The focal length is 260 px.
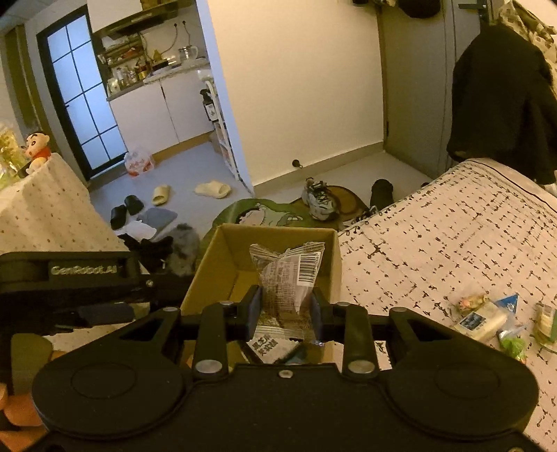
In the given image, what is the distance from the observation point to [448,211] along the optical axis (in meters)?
0.401

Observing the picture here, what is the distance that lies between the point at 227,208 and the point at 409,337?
130.0 centimetres

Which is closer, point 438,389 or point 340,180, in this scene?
point 438,389

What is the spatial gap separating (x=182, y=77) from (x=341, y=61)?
1405 millimetres

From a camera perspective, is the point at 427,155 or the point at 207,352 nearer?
the point at 207,352

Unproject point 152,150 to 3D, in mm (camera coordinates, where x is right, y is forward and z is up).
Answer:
(-1190, 2026, 701)

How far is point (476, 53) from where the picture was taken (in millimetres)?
417

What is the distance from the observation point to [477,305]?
0.254m

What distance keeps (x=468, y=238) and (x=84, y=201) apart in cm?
82.1

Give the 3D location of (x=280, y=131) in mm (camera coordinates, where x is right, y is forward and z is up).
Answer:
(-25, 1229, 481)

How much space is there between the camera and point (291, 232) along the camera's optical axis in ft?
1.005

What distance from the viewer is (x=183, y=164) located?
1.885 meters

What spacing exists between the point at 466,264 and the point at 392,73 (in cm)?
132.5

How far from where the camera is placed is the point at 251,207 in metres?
1.288

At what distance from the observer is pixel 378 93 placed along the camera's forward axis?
1.316m

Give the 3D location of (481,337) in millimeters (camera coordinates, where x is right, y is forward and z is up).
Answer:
(218, 209, -121)

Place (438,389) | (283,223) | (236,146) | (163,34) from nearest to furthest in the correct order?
1. (438,389)
2. (283,223)
3. (236,146)
4. (163,34)

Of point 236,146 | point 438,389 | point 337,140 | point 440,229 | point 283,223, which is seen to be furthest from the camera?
point 337,140

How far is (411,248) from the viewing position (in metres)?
0.366

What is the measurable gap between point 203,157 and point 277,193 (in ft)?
2.908

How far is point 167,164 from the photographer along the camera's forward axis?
6.434 feet

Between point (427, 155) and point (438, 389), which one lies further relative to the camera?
point (427, 155)

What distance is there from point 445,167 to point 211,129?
1.911 metres
